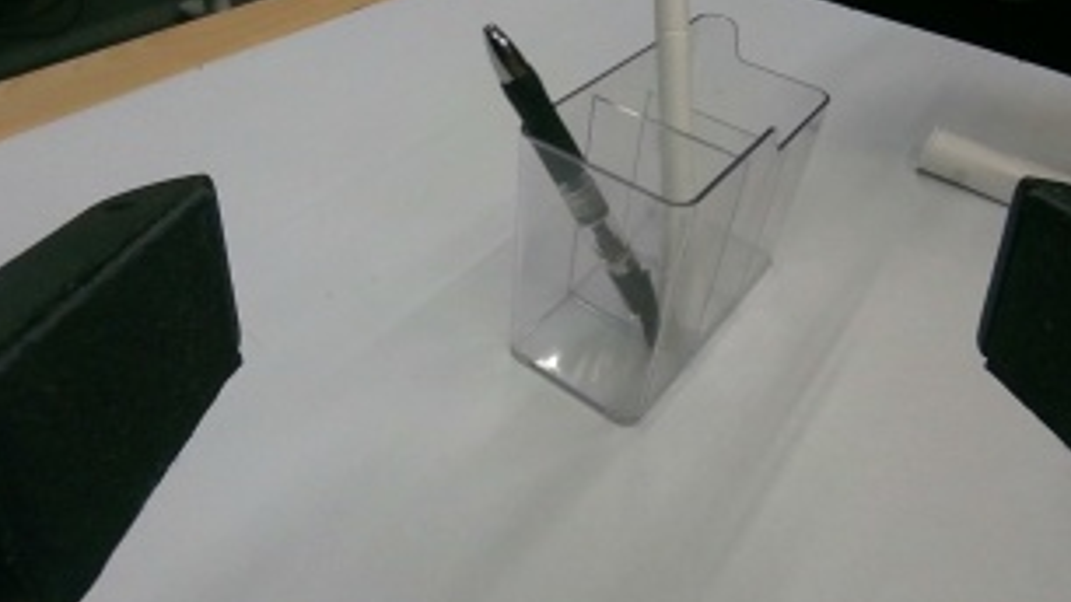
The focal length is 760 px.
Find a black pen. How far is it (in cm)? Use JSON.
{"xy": [523, 89], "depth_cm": 22.5}
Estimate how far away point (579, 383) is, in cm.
28.5
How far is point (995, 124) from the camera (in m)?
0.471
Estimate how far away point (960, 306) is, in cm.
34.1
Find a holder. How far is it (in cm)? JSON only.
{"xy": [698, 232], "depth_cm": 23.0}
